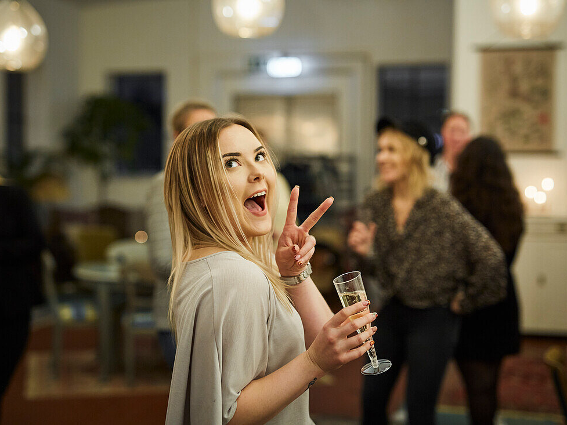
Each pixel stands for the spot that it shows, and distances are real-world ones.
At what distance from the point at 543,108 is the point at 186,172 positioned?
4415 millimetres

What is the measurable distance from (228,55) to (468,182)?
6.08 metres

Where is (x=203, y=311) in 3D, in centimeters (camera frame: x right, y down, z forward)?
(-12, 15, 86)

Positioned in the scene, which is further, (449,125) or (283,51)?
(283,51)

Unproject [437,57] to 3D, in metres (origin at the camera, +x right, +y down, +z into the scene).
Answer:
(1.94, -1.95, 7.07)

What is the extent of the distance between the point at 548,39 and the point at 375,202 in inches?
127

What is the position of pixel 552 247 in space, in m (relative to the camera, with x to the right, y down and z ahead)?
(2.15, 0.28, 4.49)

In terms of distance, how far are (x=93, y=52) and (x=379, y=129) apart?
23.4 feet

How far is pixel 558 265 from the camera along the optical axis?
448cm

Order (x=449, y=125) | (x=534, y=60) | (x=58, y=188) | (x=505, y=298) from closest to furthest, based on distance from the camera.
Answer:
(x=505, y=298), (x=449, y=125), (x=534, y=60), (x=58, y=188)

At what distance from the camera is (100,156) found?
281 inches

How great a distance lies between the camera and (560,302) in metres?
4.48

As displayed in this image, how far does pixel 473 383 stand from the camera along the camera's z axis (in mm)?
2108

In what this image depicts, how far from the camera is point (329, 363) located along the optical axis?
85 centimetres

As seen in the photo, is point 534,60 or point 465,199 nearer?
point 465,199

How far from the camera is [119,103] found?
7255mm

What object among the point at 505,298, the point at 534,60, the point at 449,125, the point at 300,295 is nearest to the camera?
the point at 300,295

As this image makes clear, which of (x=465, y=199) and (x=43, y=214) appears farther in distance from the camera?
(x=43, y=214)

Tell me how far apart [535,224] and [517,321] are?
8.60 ft

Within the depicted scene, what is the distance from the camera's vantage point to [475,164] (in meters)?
2.14

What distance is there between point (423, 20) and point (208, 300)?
6946mm

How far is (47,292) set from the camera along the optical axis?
3.88 metres

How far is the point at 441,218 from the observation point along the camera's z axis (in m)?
1.83
